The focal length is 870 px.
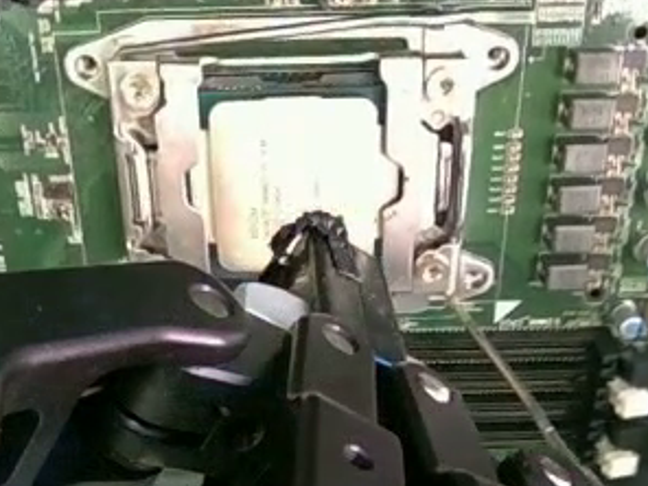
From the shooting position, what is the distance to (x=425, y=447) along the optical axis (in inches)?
4.36

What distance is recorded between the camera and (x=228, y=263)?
0.710ft

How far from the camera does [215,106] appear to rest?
0.658ft

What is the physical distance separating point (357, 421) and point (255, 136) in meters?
0.113

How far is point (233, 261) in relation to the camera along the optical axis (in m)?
0.216

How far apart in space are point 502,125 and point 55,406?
0.477 feet

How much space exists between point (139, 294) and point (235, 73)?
10.2 centimetres

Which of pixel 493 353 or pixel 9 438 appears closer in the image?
pixel 9 438

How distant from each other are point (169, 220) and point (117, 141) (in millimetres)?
23

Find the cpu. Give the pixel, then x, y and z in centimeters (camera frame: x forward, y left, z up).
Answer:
(303, 180), at (20.8, 0.5, 1.4)

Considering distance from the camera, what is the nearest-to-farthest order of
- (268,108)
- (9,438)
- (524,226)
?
(9,438) → (268,108) → (524,226)

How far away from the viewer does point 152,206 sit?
0.695ft

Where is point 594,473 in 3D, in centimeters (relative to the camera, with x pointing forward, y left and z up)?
(24.9, -7.8, -6.6)

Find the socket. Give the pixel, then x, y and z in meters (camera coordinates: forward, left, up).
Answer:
[143,171], at (0.208, 0.043, 0.017)

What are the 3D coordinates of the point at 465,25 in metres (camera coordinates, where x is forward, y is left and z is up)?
(0.203, -0.031, 0.048)

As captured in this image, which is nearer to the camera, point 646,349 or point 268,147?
point 268,147

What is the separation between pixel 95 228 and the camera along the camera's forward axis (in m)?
0.220

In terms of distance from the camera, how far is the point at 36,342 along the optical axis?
0.091 m

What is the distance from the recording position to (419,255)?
22.1 cm
